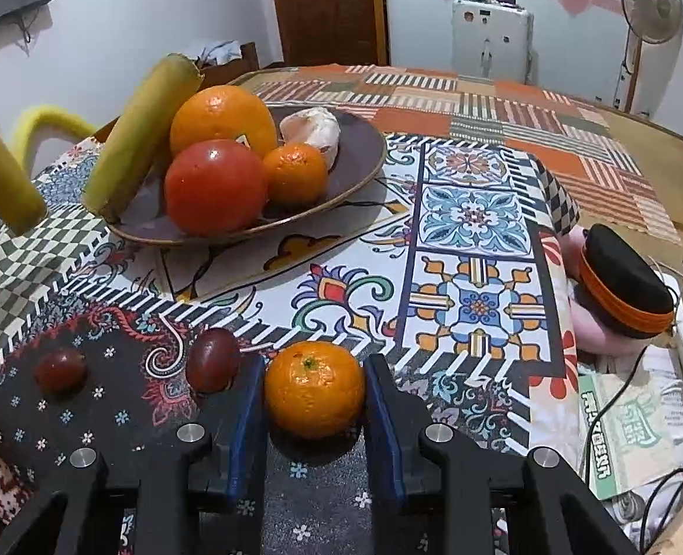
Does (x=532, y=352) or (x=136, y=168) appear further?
(x=136, y=168)

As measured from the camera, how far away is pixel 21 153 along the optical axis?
2.799 ft

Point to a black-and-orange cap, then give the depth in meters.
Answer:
(620,288), 0.271 meters

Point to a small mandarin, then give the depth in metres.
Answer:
(295, 174), 0.175 metres

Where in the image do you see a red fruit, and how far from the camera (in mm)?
(213, 185), 143 mm

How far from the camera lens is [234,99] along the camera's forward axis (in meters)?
0.178

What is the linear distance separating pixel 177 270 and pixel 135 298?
0.028 meters

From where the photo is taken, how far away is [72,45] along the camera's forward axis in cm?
92.4

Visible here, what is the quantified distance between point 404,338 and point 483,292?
46 mm

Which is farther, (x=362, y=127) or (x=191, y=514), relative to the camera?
(x=362, y=127)

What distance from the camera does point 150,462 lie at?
0.201ft

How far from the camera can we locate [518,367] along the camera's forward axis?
0.130 meters

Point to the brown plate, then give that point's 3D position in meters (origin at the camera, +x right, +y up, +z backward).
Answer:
[356, 141], at (0.011, 0.092, -0.235)

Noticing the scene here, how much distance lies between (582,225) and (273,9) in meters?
2.764

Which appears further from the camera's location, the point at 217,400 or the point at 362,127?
the point at 362,127

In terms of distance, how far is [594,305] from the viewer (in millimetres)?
316

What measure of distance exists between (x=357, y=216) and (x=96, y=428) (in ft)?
0.563

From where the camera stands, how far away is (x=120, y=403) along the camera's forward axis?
123 mm

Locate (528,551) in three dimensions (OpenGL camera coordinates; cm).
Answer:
(4.0, -5.5, -5.0)

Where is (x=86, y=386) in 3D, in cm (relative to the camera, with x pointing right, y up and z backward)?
(-11.3, -4.9, -12.8)

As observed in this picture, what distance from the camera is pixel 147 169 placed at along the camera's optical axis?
0.188 m
